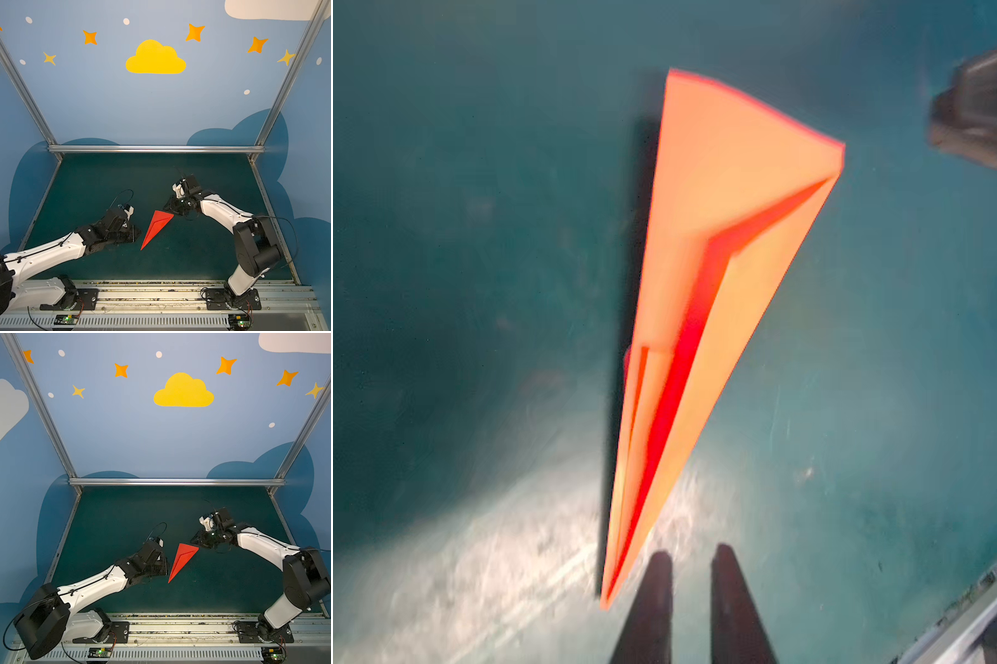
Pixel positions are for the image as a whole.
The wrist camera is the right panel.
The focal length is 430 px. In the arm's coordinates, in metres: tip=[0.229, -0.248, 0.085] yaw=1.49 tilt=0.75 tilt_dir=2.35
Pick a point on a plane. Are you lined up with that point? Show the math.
Plane: pixel (716, 233)
Going straight down, the gripper lands at: (580, 451)
Error right in the picture ~ 0.049 m
Error up in the picture ~ 0.080 m
Picture right, in the arm's axes = (cos(yaw), sin(yaw)) = (cos(1.49), sin(1.49)) = (0.081, 0.997)
Picture up, in the arm's axes = (-sin(yaw), cos(yaw)) = (-0.997, 0.081)
Move = error right * picture right + error up * picture up = 0.049 * (0.081, 0.997) + 0.080 * (-0.997, 0.081) = (-0.076, 0.055) m
Goal = tip + move = (0.229, -0.248) + (-0.076, 0.055) = (0.153, -0.193) m
Distance to move = sqrt((-0.076)**2 + 0.055**2) = 0.094 m
Lined up (within 0.02 m)? 0.094 >= 0.02, so no
